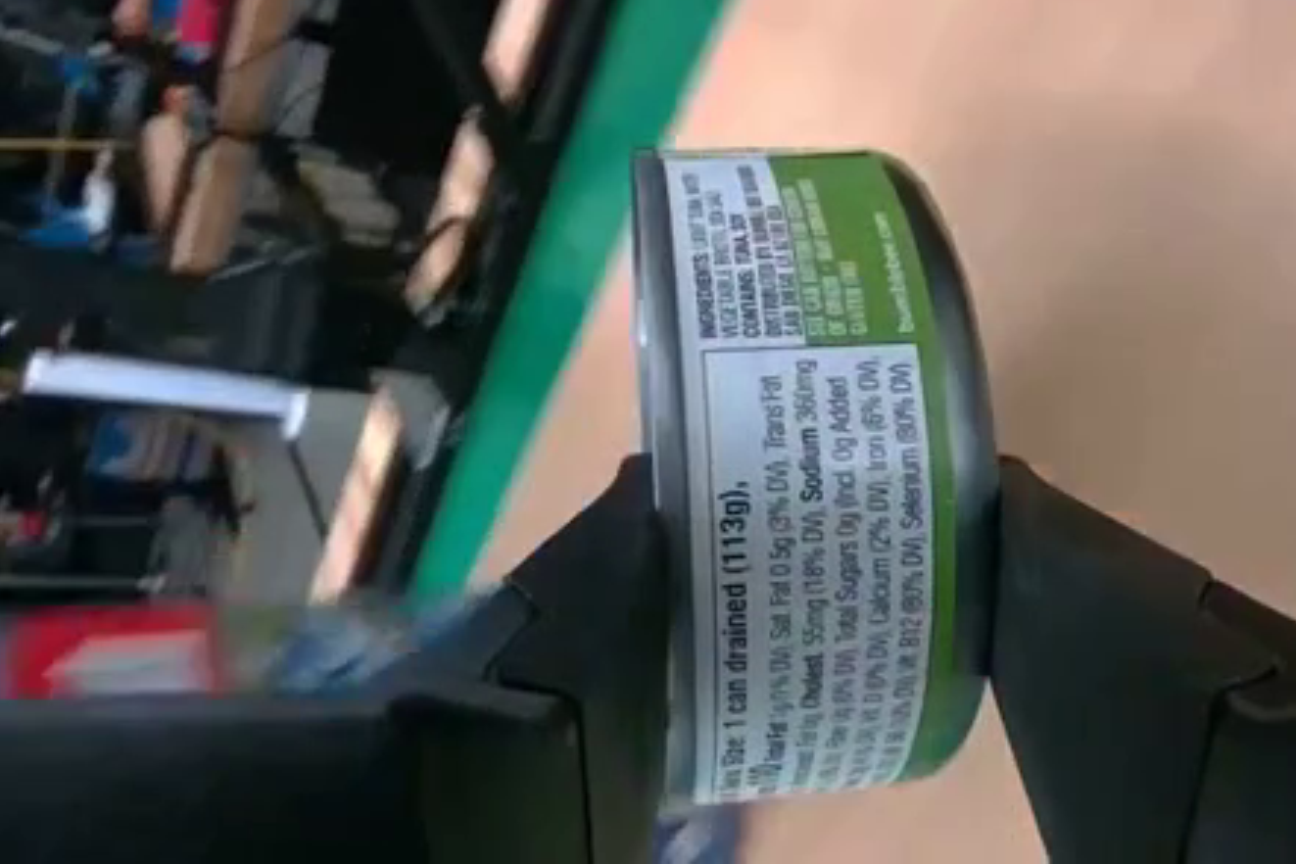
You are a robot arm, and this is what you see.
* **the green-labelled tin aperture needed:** 3.3 cm.
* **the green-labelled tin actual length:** 7.0 cm.
